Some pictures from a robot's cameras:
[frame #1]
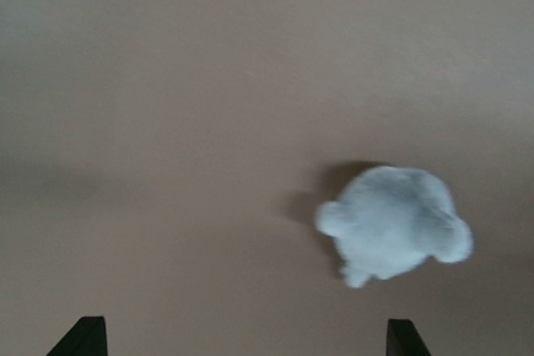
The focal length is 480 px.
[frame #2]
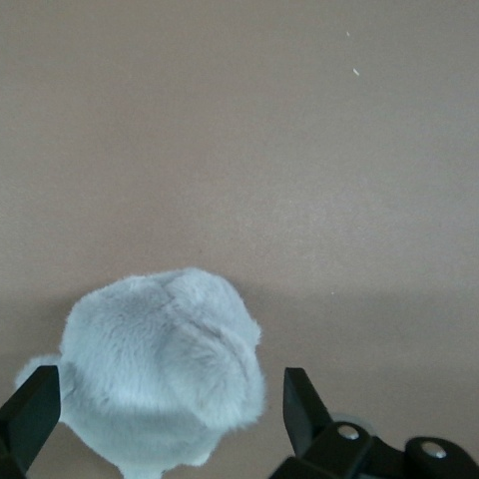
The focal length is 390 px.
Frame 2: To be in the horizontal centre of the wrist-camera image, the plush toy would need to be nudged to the right.
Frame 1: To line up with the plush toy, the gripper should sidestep right.
